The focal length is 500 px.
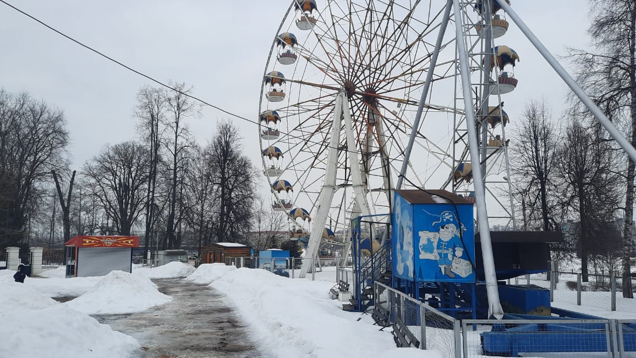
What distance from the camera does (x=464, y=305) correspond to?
14660 millimetres

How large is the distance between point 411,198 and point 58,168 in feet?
137

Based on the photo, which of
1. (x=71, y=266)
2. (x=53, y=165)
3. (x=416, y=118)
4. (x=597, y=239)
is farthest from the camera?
(x=53, y=165)

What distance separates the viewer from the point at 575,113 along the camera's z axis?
19.0 metres

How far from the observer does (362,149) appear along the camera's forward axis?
2977cm

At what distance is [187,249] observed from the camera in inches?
2673

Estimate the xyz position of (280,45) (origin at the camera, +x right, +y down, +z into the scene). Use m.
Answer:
(-2.32, -8.21, 30.79)

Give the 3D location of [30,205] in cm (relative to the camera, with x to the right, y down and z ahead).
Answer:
(-2550, 238, 4438)

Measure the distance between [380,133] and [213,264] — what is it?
14316mm

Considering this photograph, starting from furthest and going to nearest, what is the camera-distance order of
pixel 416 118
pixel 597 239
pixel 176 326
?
pixel 597 239
pixel 416 118
pixel 176 326

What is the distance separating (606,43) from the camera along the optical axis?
18612 mm

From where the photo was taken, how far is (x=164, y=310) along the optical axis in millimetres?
16328

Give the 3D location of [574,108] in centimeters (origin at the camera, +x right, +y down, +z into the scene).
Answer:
(966, -266, 1888)

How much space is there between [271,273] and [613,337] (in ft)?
72.7

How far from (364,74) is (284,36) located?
5543 millimetres

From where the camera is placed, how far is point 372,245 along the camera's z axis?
17045 mm

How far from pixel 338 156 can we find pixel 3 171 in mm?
27119

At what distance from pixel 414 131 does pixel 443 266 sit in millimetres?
5083

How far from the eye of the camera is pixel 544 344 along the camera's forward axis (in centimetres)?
820

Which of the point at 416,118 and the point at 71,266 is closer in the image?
the point at 416,118

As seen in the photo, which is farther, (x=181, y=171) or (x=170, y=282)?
(x=181, y=171)

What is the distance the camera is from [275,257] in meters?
34.0

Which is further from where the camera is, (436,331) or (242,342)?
(242,342)
